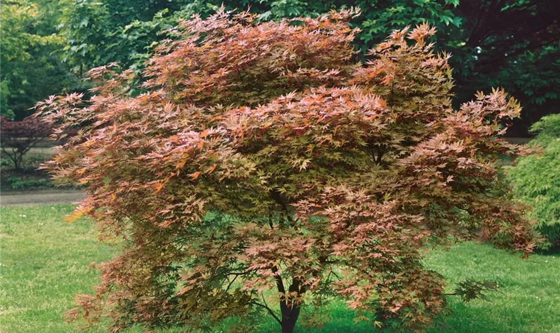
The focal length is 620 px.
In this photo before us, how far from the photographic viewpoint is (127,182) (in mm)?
4750

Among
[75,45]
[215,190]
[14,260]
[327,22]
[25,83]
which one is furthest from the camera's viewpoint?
[25,83]

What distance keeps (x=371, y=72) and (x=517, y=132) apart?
50.4ft

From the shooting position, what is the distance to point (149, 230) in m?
5.07

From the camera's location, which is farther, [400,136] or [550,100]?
[550,100]

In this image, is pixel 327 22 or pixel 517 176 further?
pixel 517 176

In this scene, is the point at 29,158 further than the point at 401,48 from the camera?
Yes

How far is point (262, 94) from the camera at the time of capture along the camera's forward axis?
17.9 ft

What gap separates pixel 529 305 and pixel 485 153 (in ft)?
11.3

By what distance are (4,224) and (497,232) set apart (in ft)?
37.4

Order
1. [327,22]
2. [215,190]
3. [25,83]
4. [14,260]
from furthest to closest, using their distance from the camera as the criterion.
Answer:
[25,83]
[14,260]
[327,22]
[215,190]

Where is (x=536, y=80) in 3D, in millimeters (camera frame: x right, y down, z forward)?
(6666, -2245, 16000)

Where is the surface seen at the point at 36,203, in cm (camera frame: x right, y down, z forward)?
(-664, 101, 1677)

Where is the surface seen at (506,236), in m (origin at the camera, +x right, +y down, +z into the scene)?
(2.06, 0.64, 5.60)

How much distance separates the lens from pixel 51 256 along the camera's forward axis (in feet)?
35.5

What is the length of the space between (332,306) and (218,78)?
367 cm

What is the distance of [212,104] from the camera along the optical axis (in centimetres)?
547

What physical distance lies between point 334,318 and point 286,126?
3.32 metres

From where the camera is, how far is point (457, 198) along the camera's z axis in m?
5.05

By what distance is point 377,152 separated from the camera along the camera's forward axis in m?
5.43

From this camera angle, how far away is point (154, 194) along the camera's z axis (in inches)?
189

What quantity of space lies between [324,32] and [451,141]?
65.5 inches

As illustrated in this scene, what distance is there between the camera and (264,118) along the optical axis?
470 cm
